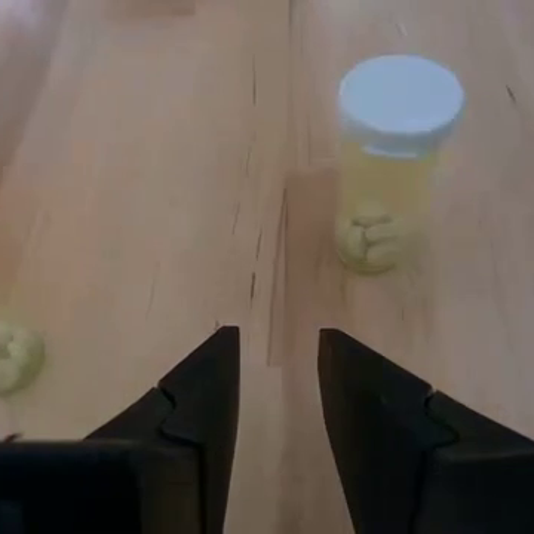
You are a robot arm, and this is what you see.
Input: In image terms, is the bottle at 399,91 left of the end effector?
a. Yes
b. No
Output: b
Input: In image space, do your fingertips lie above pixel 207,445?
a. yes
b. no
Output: a
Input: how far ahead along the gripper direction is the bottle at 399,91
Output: 1.4 centimeters
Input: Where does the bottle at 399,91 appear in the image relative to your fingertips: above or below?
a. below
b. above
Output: b
